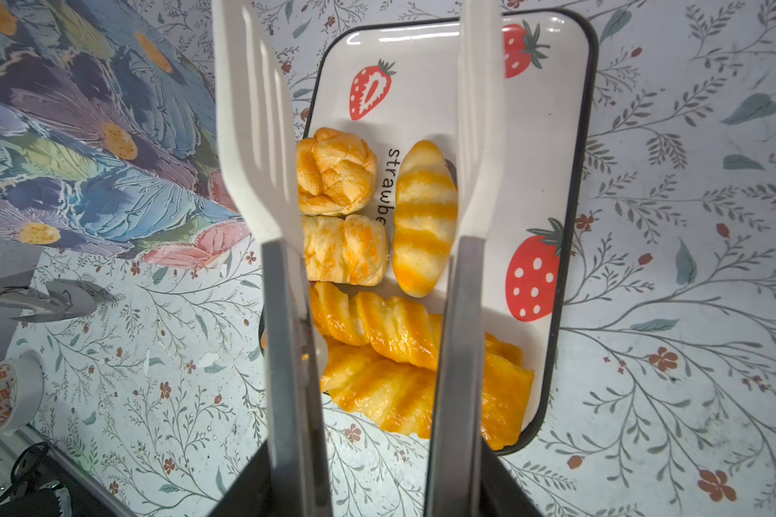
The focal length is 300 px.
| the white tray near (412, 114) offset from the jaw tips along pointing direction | 27.5 centimetres |
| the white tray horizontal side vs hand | right |
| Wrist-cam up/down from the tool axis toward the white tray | up |
